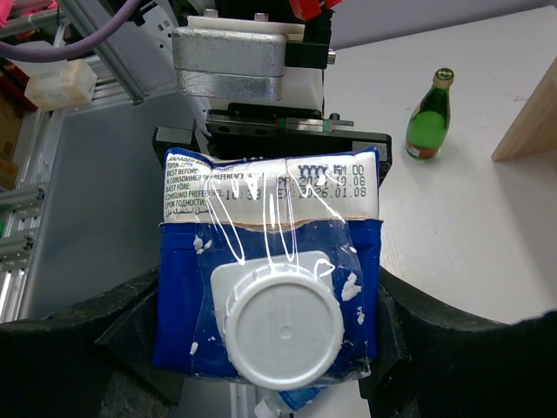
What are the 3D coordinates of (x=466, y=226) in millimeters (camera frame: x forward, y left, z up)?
(587, -314, -33)

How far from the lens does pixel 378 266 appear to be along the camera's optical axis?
0.318 ft

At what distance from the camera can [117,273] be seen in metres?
0.660

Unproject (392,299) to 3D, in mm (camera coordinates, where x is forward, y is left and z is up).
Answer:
(85, -27, -23)

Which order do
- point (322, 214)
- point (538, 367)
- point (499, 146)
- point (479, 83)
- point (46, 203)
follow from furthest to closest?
point (46, 203) → point (479, 83) → point (499, 146) → point (322, 214) → point (538, 367)

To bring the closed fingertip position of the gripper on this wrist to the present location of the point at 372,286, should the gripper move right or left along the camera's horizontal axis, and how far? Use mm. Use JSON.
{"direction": "right", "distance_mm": 29}

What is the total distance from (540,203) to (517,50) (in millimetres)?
379

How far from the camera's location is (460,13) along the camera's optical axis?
2.599ft

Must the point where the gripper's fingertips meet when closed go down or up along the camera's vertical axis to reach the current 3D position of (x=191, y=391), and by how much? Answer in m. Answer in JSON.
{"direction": "down", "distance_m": 0.277}

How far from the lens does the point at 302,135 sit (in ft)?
0.569

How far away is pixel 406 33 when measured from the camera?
32.34 inches

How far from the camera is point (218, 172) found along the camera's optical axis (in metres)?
0.100

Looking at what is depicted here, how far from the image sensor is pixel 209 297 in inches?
3.67

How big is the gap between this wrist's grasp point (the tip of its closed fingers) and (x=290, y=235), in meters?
0.055

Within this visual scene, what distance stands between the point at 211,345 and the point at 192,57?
3.90 inches

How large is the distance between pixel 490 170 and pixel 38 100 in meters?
1.072

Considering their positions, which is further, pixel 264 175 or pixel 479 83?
pixel 479 83

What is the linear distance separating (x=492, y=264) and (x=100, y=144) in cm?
86.7

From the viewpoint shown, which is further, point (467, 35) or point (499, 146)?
point (467, 35)

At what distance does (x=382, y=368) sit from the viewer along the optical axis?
0.087 metres

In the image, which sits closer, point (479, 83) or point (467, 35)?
point (479, 83)

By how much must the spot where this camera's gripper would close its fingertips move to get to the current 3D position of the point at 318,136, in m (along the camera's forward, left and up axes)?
(0.023, -0.022, 0.054)

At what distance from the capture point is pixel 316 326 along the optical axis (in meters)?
0.084

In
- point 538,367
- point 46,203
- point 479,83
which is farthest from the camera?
point 46,203

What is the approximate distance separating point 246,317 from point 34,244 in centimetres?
83.7

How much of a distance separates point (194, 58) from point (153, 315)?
9.0cm

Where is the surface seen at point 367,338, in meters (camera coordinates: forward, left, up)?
(0.092, -0.022, -0.035)
